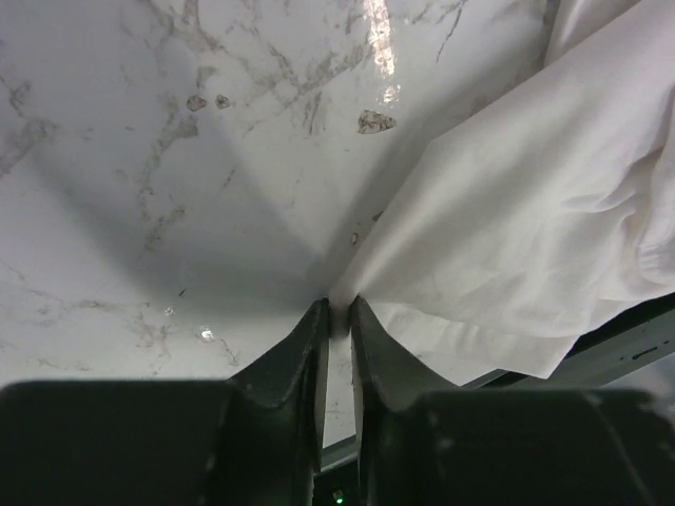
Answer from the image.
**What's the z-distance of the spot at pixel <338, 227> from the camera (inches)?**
Around 5.0 inches

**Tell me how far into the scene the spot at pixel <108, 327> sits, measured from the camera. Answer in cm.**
Around 12.5 centimetres

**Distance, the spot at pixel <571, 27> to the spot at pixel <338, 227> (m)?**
Around 0.080 metres

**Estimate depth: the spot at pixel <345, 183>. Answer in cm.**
Around 11.7 centimetres

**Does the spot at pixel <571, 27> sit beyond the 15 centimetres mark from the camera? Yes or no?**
No

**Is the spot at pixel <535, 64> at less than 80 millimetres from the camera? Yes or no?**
No

